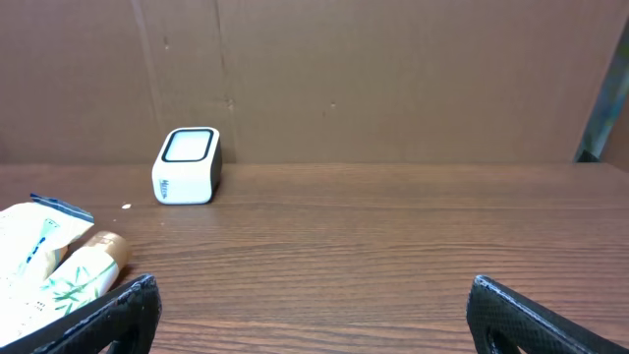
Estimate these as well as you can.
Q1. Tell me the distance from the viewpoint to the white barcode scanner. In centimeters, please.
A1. 49.2 cm

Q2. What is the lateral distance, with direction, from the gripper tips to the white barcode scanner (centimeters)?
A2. 19.2 cm left

